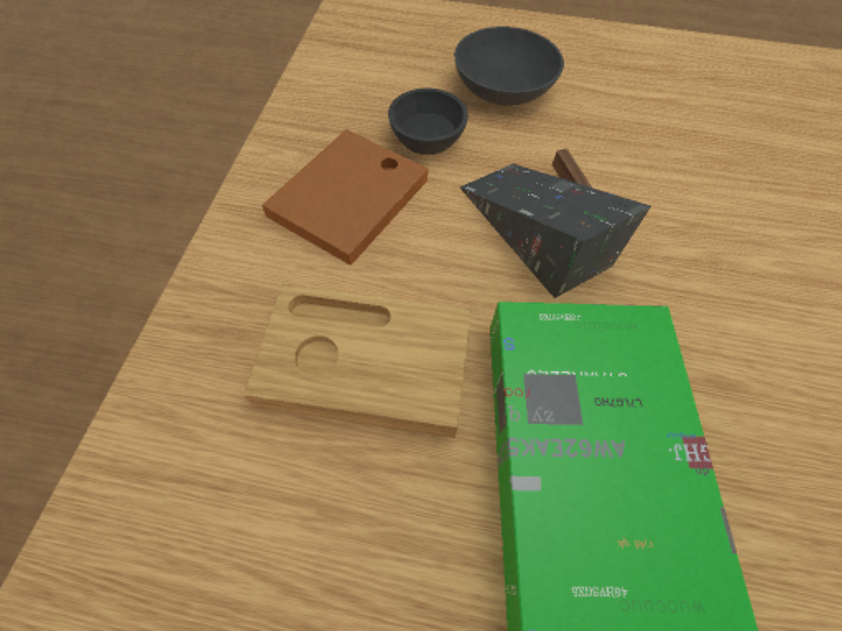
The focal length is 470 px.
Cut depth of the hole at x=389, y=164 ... 1.1 cm
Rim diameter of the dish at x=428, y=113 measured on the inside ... 6.7 cm
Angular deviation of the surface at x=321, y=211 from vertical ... 90°
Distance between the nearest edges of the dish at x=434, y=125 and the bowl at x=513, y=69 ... 2.0 cm
